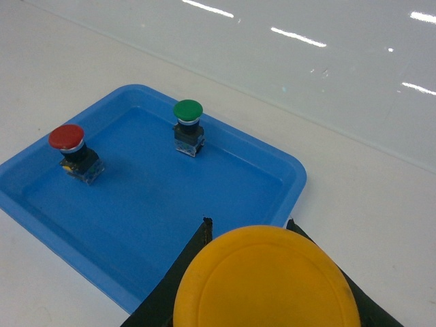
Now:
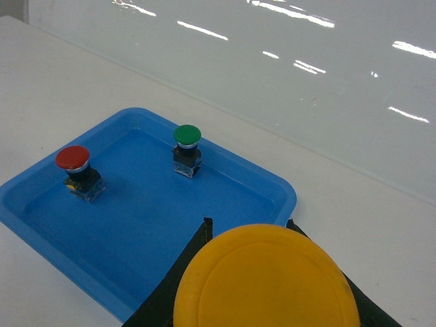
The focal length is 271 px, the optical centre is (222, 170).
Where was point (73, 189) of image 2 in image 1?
[70, 170]
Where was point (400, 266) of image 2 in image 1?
[418, 248]
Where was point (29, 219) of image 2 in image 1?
[27, 201]
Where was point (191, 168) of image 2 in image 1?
[194, 146]
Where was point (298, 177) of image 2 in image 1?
[308, 154]
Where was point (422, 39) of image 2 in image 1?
out of view
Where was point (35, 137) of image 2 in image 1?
[32, 118]
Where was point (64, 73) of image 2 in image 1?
[61, 51]
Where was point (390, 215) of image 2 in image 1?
[407, 194]
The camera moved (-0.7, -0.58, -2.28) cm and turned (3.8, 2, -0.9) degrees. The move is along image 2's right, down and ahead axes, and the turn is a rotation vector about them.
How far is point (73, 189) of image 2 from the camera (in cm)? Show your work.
Same point in image 1: (70, 170)
Lens distortion: small
Without the rotation = (70, 170) rotated by (-3.8, -2, 0.9) degrees = (57, 186)
Shift in x = 57 - 73 = -16 px
Pixels from centre = 57 - 222 = -165 px
Depth = (focal length * move right - pixels from centre * move ahead) / shift = (271 * (-0.7) - (-165) * (-2.28)) / (-16) = (-189.7 - 376.2) / (-16) = -565.9 / (-16) = 35.4 cm
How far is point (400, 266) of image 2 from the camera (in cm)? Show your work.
Same point in image 1: (418, 248)
Lens distortion: small
Without the rotation = (418, 248) rotated by (-3.8, -2, 0.9) degrees = (407, 269)
Shift in x = 407 - 400 = 7 px, too small to triangulate
Depth by eye: about 36.3 cm
